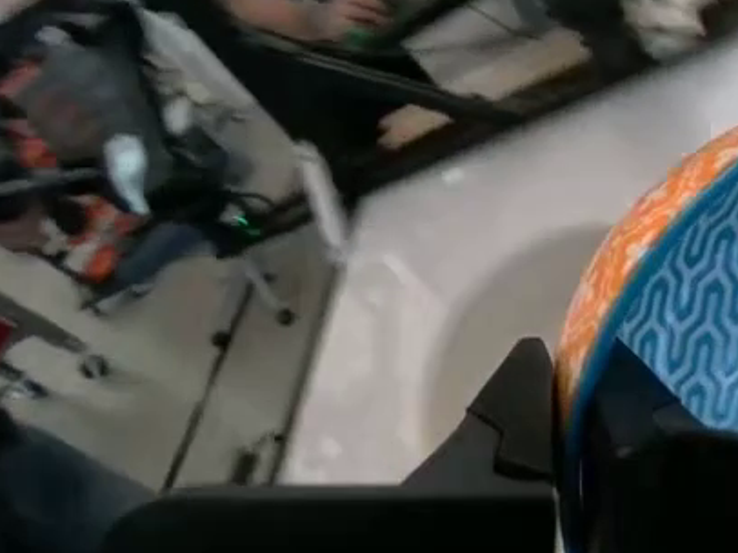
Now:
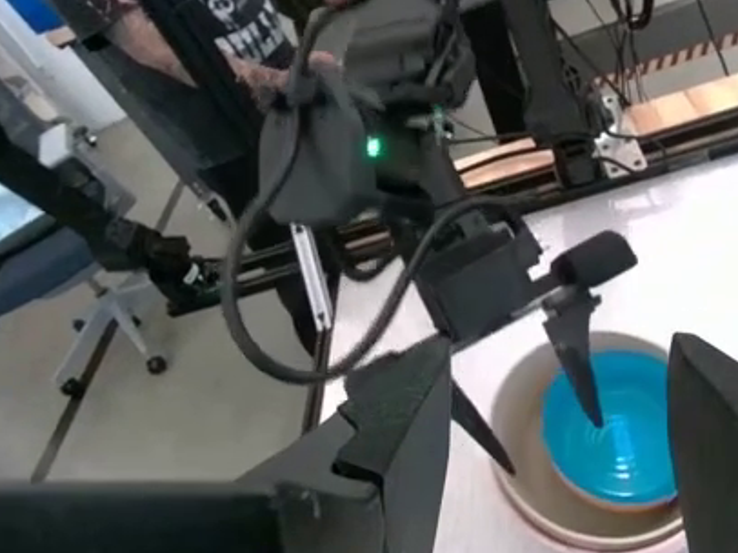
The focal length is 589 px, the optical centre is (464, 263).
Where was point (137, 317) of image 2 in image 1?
[268, 274]
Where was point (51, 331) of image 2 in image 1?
[205, 290]
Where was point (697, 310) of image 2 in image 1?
out of view
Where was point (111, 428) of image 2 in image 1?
[252, 374]
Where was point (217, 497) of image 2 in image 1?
on the gripper
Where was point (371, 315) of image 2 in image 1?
[382, 244]
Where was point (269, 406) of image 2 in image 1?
hidden
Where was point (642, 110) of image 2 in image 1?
out of view
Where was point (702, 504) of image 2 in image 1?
on the gripper
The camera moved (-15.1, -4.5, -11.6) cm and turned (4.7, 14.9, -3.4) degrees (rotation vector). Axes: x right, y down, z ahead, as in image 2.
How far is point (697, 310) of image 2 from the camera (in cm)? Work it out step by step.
Match in image 1: out of view, so can't triangulate
Depth by eye ~ 61.0 cm
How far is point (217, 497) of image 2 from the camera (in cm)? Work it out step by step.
Match in image 1: it moves with the camera, so can't triangulate
Depth by eye ~ 3.6 cm
